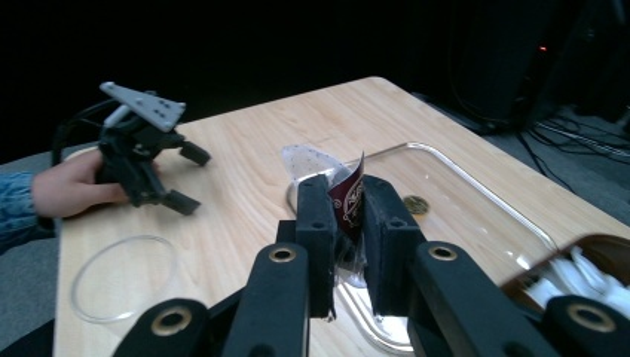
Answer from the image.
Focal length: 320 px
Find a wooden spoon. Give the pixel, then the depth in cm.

No wooden spoon visible.

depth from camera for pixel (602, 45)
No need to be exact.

About 166 cm.

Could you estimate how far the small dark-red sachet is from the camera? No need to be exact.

About 10 cm.

